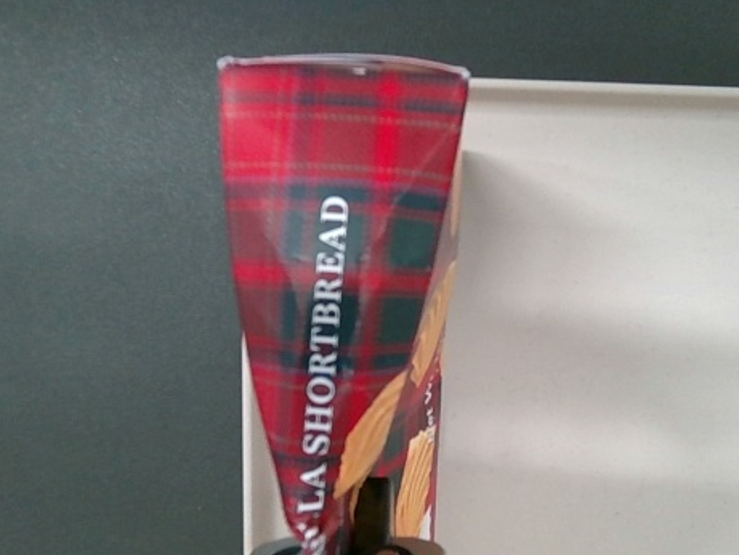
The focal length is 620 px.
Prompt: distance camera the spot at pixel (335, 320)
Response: 90 millimeters.

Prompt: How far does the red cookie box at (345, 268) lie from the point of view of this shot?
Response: 90 millimeters.

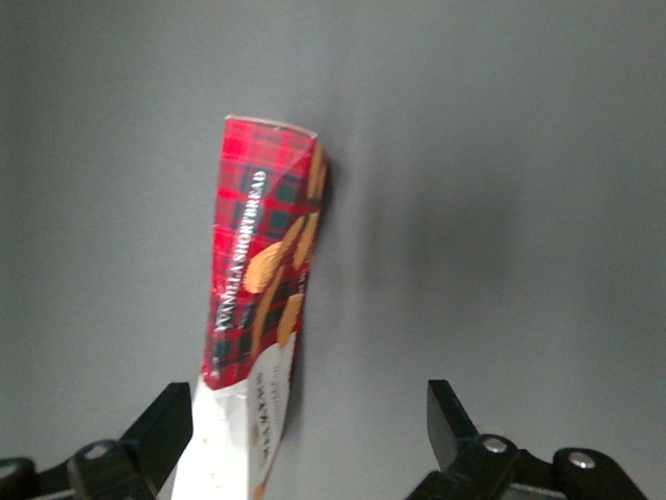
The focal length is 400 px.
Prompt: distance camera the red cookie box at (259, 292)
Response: 190 millimeters.

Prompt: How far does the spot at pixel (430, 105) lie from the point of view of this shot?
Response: 277 millimeters.

